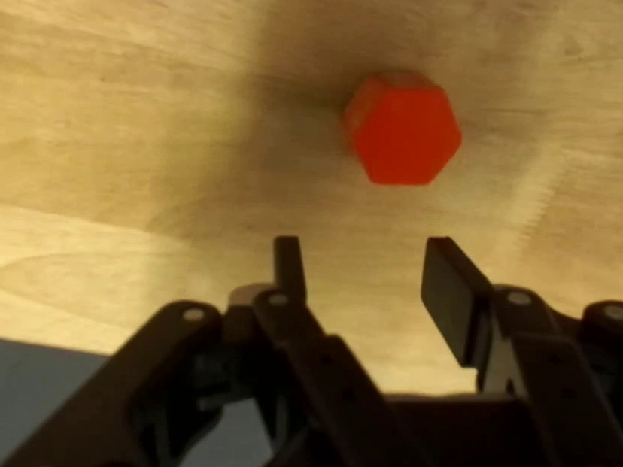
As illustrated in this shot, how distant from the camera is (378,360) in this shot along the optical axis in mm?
276

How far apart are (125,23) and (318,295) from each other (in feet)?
0.459

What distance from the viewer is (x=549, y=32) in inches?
8.22

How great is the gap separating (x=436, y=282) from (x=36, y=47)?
0.528ft

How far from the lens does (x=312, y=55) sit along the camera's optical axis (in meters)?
0.204

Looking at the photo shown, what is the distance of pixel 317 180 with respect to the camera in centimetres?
22.8

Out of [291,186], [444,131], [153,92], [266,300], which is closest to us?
[266,300]

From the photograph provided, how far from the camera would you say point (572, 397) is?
90 mm

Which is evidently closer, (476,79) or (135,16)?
(135,16)

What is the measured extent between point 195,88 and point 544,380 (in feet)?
0.523

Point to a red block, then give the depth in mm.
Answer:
(409, 137), 181 mm

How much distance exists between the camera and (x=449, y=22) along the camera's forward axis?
0.667ft

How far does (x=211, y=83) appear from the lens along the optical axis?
0.672ft

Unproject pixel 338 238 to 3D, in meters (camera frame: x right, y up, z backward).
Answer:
(0.011, -0.002, -0.241)

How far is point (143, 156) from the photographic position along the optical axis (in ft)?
0.707

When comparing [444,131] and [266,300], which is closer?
[266,300]

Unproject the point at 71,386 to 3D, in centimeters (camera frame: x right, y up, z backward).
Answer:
(-11.9, -7.6, -26.6)
